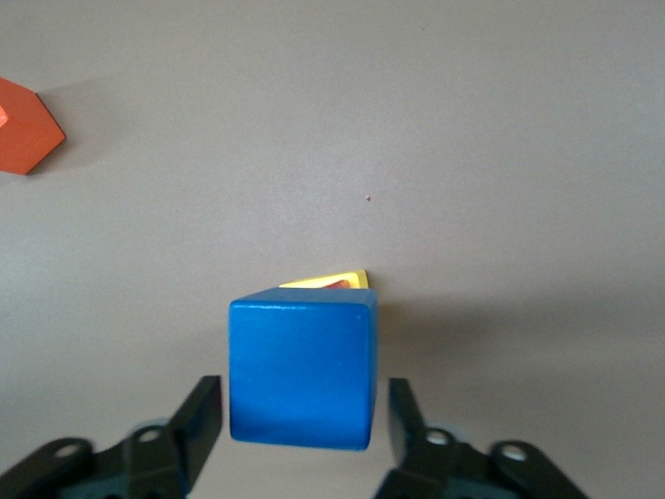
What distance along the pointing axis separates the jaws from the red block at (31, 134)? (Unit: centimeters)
Still 14.6 cm.

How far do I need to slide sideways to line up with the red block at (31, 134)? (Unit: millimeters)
Maybe 210 mm left.

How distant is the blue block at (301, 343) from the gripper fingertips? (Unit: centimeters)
4.5 cm, roughly.

